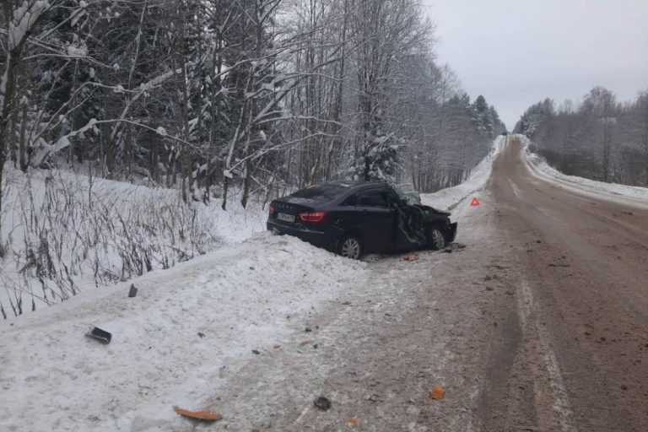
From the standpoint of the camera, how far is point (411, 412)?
123 inches

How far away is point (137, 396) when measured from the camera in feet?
10.8

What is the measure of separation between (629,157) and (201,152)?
59401 millimetres

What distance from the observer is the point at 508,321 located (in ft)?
16.0

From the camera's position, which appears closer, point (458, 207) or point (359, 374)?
point (359, 374)

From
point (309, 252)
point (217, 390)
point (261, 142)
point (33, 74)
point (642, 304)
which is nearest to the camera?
point (217, 390)

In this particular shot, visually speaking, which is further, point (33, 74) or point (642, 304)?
point (33, 74)

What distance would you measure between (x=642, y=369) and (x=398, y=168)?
1963cm

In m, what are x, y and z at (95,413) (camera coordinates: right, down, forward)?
(-1.69, 1.47, 3.01)

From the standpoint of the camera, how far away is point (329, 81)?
19203 millimetres

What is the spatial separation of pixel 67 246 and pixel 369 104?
15355 millimetres

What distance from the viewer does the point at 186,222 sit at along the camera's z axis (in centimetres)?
985

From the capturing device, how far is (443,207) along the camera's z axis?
797 inches

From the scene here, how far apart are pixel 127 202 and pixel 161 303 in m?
7.40

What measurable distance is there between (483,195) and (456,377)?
25303 mm

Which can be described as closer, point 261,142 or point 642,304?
point 642,304

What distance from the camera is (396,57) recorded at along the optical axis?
20.2m

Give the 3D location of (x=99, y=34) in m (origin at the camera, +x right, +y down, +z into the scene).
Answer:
(-10.62, -8.59, 19.22)

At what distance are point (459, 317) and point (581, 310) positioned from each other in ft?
5.26

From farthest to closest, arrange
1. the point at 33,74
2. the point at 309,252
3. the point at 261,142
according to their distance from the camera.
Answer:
the point at 261,142 → the point at 33,74 → the point at 309,252

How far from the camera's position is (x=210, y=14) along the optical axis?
13.2 m

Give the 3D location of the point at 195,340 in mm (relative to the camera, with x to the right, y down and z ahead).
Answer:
(-1334, 1290, 4219)

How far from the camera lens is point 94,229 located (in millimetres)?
7242
